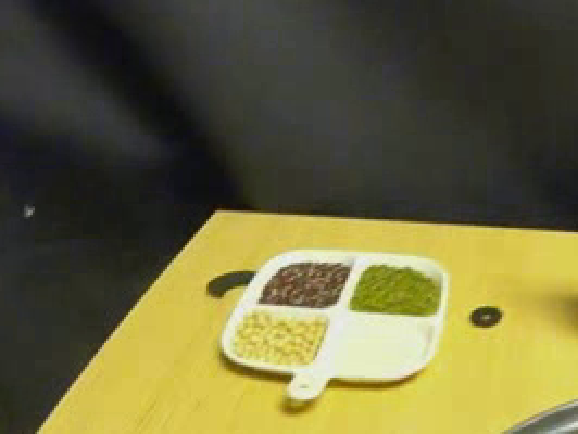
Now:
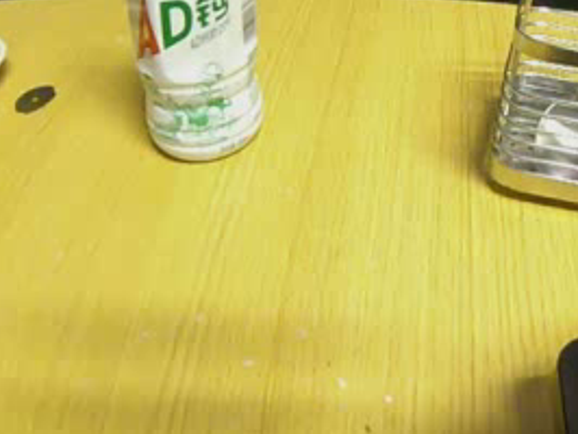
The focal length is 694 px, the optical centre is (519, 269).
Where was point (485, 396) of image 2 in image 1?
out of view
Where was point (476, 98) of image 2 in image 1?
out of view
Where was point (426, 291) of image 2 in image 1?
out of view
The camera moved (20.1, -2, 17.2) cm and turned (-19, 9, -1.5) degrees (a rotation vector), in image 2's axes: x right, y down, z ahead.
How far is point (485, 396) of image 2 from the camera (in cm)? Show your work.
In image 1: out of view, so can't triangulate
Depth ≈ 28.7 cm
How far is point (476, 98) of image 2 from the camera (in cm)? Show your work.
In image 1: out of view, so can't triangulate
Depth ≈ 43.2 cm
